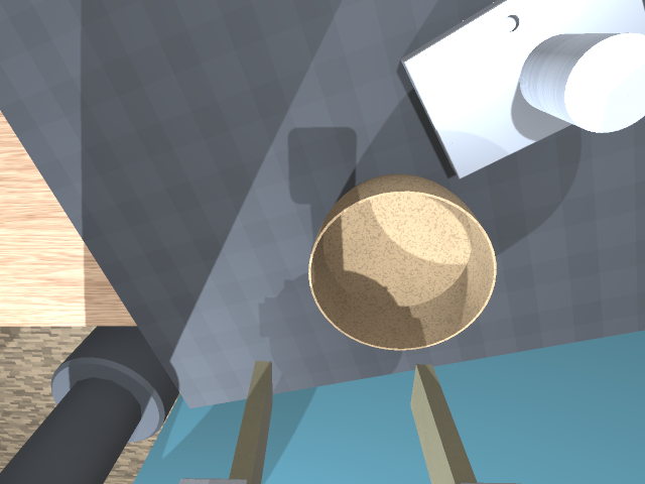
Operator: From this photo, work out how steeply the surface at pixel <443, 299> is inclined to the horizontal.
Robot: 80 deg
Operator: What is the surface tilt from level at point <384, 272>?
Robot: 0 deg
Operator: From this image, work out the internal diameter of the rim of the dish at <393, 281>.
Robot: 3.7 inches
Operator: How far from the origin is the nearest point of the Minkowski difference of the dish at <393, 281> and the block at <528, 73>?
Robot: 0.3 inches
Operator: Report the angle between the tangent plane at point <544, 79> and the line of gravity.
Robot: 0 deg
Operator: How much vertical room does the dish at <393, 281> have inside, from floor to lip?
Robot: 1.4 inches
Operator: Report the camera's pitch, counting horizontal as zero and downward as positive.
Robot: 63 deg
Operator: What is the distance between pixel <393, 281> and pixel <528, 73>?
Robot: 5.3 inches
